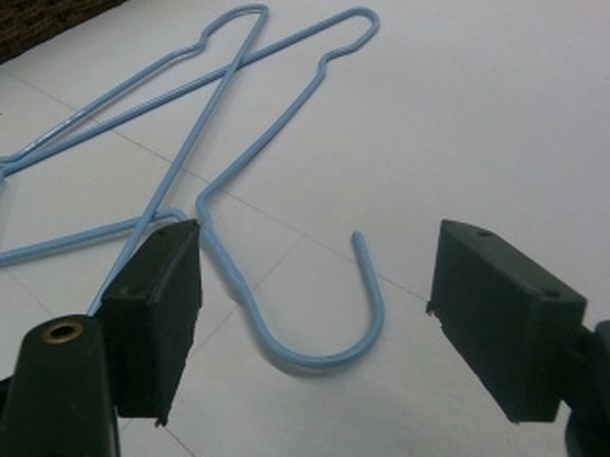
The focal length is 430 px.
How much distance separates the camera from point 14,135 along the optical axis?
246 mm

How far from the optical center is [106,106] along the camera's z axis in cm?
26.1

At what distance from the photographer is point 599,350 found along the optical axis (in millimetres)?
66

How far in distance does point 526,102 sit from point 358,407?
192mm

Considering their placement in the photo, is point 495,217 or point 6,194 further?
point 6,194

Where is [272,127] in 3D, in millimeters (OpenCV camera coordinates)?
(-18, -56, 235)

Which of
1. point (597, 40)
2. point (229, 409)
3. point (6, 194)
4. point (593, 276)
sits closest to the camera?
point (229, 409)

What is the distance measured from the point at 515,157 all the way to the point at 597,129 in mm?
48

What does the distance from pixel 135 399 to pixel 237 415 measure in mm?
78

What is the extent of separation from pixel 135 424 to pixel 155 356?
0.09m

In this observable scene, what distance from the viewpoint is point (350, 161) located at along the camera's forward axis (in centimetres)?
21.7

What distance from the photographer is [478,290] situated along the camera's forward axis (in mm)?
85

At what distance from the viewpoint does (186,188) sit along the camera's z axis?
210 mm

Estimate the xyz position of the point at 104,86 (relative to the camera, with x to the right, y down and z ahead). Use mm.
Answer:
(-134, -95, 275)

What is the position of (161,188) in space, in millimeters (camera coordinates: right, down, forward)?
(-70, -20, 204)

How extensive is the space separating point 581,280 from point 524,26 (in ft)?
0.67

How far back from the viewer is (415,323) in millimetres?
158

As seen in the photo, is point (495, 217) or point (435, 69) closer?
point (495, 217)

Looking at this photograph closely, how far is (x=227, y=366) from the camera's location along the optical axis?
0.15m

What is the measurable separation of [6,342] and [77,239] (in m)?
0.05

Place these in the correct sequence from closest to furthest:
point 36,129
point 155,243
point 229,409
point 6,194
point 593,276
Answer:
point 155,243 → point 229,409 → point 593,276 → point 6,194 → point 36,129

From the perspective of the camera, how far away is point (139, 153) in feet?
0.75
